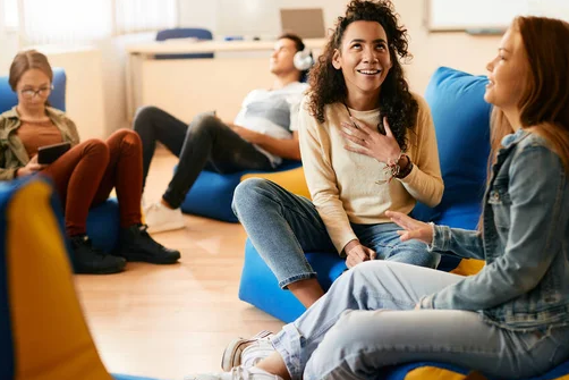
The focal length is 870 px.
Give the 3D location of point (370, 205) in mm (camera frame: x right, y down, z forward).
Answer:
(261, 48, 2671)

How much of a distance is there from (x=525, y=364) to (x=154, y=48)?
18.0 feet

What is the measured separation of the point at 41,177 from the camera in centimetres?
118

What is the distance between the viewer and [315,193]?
2688mm

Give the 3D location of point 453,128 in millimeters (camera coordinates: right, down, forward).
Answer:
(576, -208, 2981)

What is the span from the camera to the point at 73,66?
18.6 ft

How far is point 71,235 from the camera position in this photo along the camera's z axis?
355 cm

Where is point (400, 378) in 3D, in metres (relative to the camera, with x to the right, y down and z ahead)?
(0.25, 0.40, 1.86)

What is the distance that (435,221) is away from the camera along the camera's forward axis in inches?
116

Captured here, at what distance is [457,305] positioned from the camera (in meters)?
1.84

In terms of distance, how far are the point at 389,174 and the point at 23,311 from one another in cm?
164

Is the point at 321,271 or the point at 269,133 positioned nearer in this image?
the point at 321,271

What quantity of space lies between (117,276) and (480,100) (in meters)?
1.59

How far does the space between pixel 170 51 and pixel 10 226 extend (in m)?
5.88

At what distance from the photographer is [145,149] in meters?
4.39

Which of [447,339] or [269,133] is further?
[269,133]

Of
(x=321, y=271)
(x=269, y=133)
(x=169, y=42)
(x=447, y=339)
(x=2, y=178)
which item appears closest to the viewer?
(x=447, y=339)

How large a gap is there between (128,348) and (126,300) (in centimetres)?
52

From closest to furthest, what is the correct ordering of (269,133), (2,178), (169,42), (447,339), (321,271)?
(447,339) → (321,271) → (2,178) → (269,133) → (169,42)

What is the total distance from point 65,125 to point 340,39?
4.71ft

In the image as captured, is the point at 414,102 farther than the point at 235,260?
No

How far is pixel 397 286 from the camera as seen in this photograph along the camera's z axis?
6.76 feet

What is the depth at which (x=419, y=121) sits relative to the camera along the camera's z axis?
2711 mm
